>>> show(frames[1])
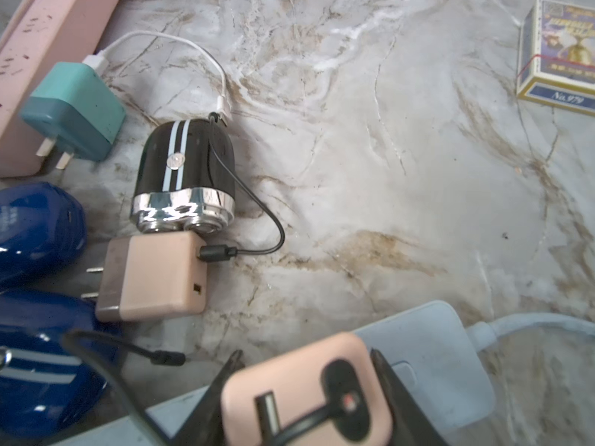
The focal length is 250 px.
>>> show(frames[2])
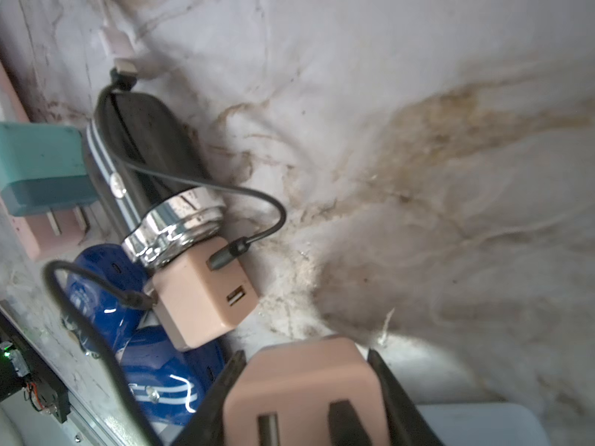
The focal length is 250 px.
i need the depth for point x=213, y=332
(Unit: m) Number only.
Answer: 0.116
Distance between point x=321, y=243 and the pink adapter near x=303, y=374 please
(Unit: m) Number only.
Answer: 0.052
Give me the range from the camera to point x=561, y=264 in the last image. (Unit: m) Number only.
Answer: 0.071
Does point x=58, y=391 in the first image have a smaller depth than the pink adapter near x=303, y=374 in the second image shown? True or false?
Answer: False
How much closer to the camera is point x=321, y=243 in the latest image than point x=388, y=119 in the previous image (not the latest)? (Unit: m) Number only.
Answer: 0.078
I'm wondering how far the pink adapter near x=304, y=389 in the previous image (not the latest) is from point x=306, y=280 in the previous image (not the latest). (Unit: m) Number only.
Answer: 0.085
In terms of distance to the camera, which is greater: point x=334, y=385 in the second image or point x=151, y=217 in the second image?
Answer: point x=151, y=217 in the second image
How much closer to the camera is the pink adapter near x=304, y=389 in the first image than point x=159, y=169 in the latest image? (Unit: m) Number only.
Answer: 0.040
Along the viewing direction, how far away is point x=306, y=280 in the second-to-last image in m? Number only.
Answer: 0.148
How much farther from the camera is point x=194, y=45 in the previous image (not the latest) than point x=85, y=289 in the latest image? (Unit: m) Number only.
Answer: 0.060
